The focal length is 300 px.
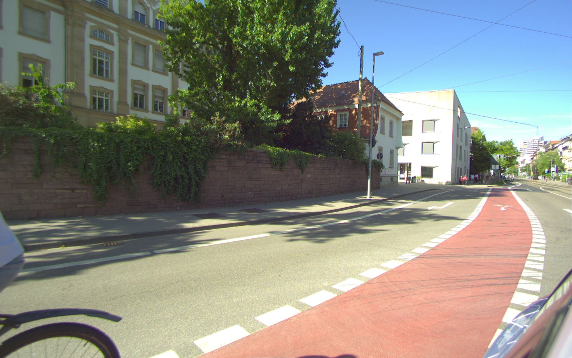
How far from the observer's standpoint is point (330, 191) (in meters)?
18.8

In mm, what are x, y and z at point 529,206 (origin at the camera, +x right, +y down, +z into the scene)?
(11888, 1448, 14200)

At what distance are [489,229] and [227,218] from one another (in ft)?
25.4

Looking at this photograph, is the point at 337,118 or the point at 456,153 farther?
the point at 456,153

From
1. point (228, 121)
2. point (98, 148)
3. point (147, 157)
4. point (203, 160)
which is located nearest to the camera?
point (98, 148)

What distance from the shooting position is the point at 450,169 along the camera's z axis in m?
43.7

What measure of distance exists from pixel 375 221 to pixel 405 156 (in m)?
41.2

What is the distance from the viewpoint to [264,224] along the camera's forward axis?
9.23 metres

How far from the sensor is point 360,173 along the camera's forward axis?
22667 millimetres

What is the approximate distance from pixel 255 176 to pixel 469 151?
62.5 meters

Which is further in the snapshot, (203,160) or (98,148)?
(203,160)

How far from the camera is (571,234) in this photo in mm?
7890

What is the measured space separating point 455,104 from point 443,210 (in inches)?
1470

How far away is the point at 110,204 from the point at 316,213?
736 centimetres

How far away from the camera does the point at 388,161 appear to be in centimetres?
3118

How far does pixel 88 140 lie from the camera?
8.92 m

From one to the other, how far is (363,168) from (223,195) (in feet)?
46.8

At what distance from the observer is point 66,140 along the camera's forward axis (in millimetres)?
8610

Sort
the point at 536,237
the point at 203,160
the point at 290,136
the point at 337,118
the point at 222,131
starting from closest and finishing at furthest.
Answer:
the point at 536,237, the point at 203,160, the point at 222,131, the point at 290,136, the point at 337,118

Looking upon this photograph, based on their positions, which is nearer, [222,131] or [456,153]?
[222,131]

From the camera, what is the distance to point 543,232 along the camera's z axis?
26.7ft

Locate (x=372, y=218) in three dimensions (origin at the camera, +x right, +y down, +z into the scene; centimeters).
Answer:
(324, 148, 1057)

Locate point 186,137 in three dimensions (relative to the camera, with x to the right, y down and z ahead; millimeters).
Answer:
(-3445, -1300, 10642)
